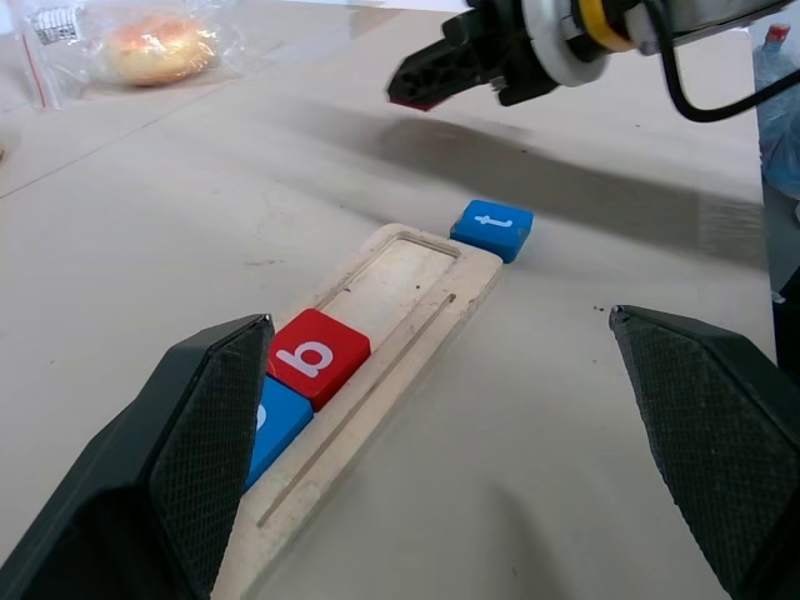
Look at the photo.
> The blue block at pixel x=495, y=228 is where the red block at pixel x=315, y=353 has to end up. Which way does it move, left or right? Answer in JSON.
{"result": "right"}
> If the fingers spread to 7.3 centimetres, is the blue block at pixel x=495, y=228 too wide for them? Answer in JSON.
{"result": false}
> When the red block at pixel x=315, y=353 is moved to the blue block at pixel x=495, y=228, is the motion up or down in the image? Answer in JSON.
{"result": "up"}
